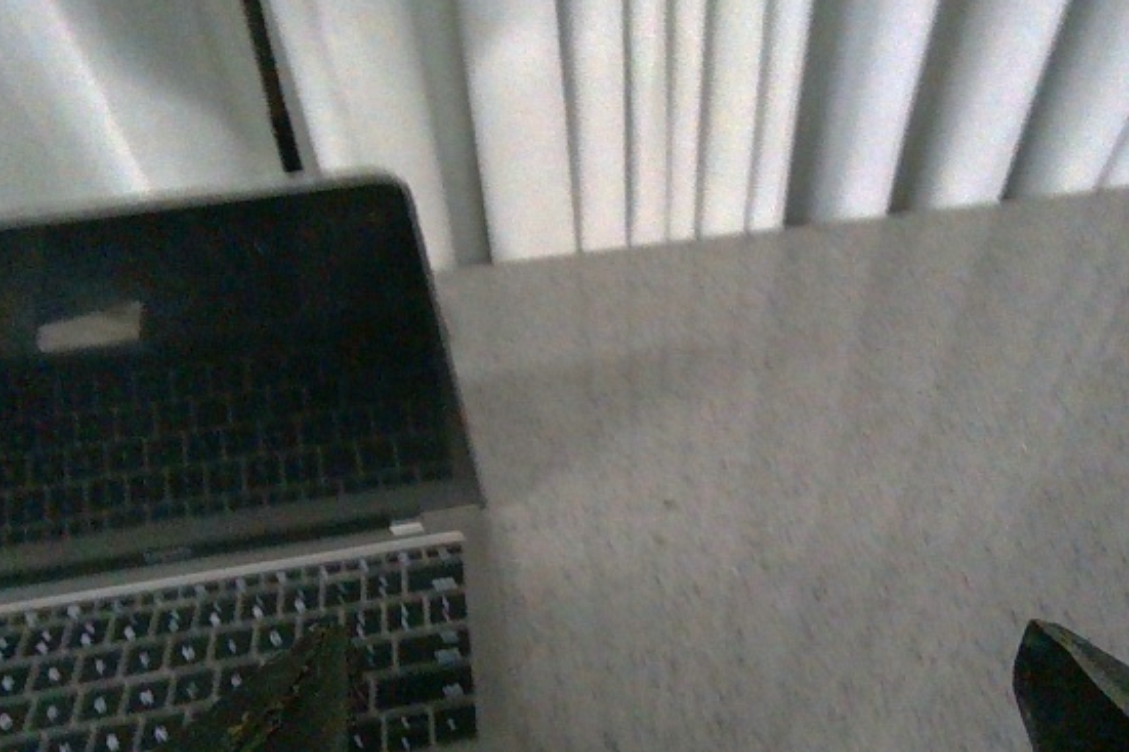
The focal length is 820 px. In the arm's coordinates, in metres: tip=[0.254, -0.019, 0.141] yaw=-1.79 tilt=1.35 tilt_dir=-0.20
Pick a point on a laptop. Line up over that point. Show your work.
Laptop: pixel (187, 476)
Going straight down, the gripper lands: below the image
Offset right in the image ≈ -0.195 m
Offset up in the image ≈ 0.191 m
Image right, in the arm's axes = (cos(yaw), sin(yaw)) = (cos(-1.79), sin(-1.79)) = (-0.217, -0.976)
Image up, in the arm's axes = (-sin(yaw), cos(yaw)) = (0.976, -0.217)
Move = offset right × image right + offset up × image up = -0.195 × (-0.217, -0.976) + 0.191 × (0.976, -0.217) = (0.229, 0.149) m
Goal = tip + move = (0.254, -0.019) + (0.229, 0.149) = (0.483, 0.130) m
Distance to move = √(0.229² + 0.149²) = 0.273 m
Lined up before moving (within 0.02 m)? 0.273 ≥ 0.02, so no
